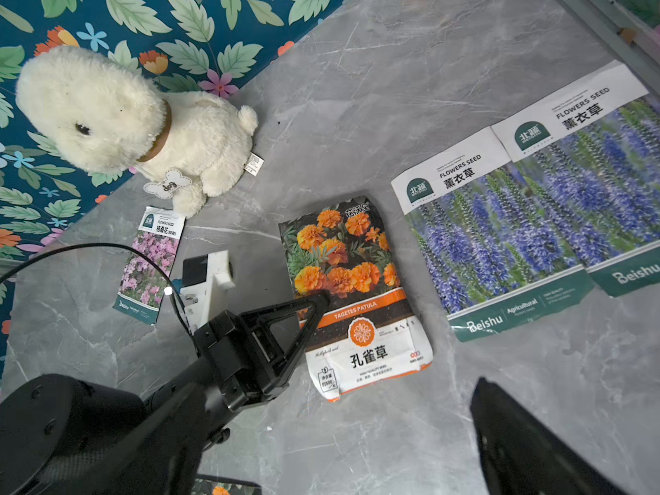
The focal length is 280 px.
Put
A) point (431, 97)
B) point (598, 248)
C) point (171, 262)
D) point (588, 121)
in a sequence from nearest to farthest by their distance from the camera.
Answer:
point (598, 248) < point (588, 121) < point (431, 97) < point (171, 262)

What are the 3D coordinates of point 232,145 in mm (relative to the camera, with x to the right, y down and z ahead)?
(-133, -130, 375)

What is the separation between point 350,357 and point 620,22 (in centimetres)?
37.8

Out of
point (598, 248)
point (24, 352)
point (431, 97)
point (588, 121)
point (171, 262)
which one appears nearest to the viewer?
point (598, 248)

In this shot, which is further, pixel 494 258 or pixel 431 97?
pixel 431 97

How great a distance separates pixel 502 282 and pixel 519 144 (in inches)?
4.89

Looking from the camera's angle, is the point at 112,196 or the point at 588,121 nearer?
the point at 588,121

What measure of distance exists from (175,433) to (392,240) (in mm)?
247

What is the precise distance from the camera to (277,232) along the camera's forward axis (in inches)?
14.46

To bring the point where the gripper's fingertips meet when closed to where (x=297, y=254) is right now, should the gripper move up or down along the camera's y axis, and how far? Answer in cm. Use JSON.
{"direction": "up", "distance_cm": 4.2}

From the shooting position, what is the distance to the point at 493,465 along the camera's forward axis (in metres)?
0.09

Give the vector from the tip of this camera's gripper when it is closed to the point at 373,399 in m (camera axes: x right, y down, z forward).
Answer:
(0.041, 0.088, 0.175)

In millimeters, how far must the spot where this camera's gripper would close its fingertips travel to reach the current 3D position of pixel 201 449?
51

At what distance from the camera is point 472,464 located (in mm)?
228

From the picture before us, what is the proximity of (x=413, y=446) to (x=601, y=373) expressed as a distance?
0.15m

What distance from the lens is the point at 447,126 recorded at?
29.7 centimetres

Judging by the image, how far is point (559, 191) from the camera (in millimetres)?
237

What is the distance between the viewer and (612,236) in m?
0.21

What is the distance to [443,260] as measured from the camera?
26.5cm

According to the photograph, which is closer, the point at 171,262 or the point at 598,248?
the point at 598,248

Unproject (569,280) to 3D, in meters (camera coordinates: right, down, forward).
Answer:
(0.190, 0.024, 0.220)

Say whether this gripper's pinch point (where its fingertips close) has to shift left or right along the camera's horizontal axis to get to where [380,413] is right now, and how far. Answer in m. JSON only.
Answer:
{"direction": "right", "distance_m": 0.047}

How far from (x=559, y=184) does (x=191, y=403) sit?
0.992 ft

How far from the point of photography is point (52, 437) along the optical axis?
0.15 meters

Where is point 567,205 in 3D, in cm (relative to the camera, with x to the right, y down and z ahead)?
(20.1, -3.3, 23.3)

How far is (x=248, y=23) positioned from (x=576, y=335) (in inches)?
20.52

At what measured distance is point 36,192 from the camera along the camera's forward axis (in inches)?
21.54
